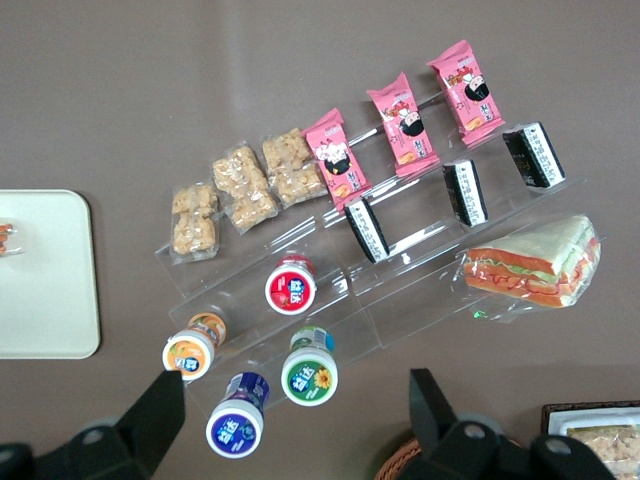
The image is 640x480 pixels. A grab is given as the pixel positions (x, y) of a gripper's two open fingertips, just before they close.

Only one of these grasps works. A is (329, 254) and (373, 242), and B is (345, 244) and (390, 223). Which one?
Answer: B

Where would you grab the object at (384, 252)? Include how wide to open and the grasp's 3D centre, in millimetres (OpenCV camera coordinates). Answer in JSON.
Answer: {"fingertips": [[346, 237], [384, 218]], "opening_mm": 51, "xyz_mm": [50, -15, 470]}

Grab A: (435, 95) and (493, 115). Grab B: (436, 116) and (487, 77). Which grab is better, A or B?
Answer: B

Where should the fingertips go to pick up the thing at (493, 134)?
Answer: [[436, 109], [490, 89]]

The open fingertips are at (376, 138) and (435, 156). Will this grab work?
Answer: No

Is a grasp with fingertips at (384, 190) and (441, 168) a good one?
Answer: No

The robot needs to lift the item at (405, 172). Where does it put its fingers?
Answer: [[376, 142], [423, 121]]

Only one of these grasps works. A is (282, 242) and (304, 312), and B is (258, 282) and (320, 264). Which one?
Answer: B

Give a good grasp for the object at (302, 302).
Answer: [[260, 285], [325, 289]]

